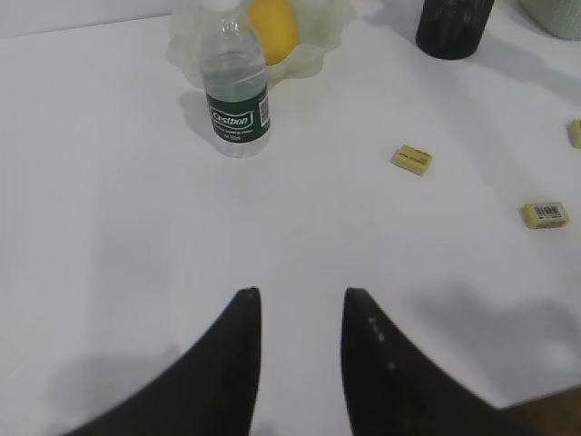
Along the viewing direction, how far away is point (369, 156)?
464 millimeters.
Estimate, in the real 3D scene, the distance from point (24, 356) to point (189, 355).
332 millimeters.
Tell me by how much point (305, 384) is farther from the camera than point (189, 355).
246 millimeters.
